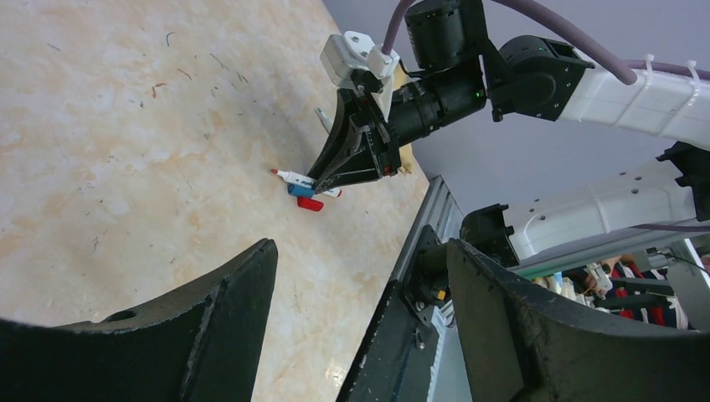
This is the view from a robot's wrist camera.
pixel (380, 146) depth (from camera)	35.6 centimetres
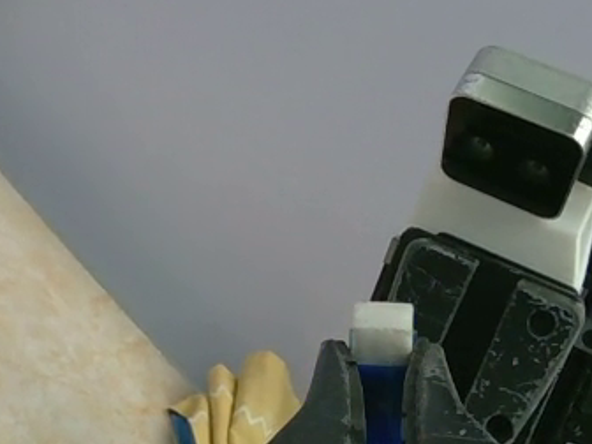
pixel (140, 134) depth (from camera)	75.8 centimetres
